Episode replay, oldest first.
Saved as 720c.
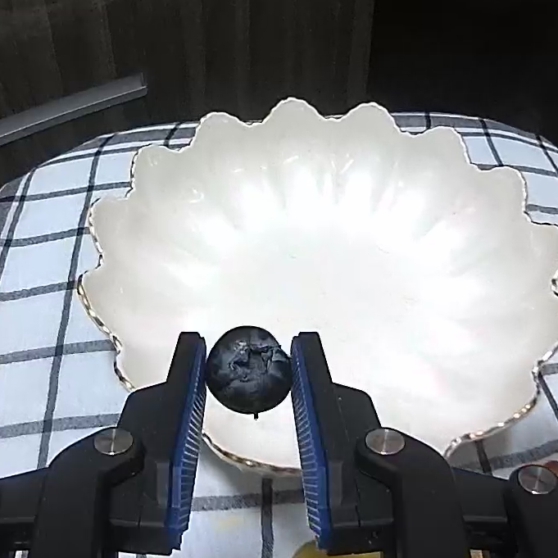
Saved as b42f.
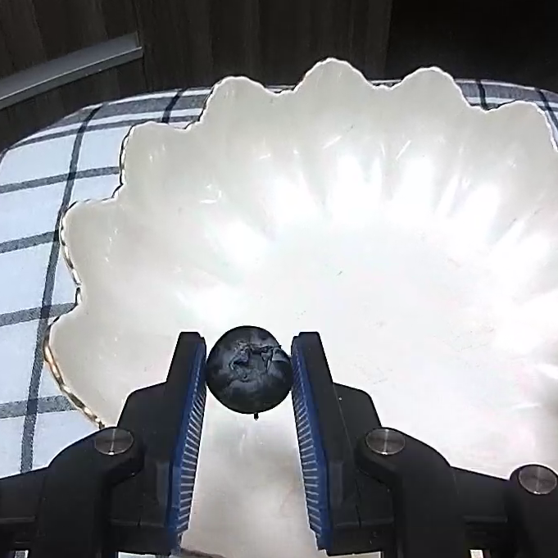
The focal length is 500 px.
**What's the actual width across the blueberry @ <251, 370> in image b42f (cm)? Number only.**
2.1

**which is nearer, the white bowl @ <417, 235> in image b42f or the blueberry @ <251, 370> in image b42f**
blueberry

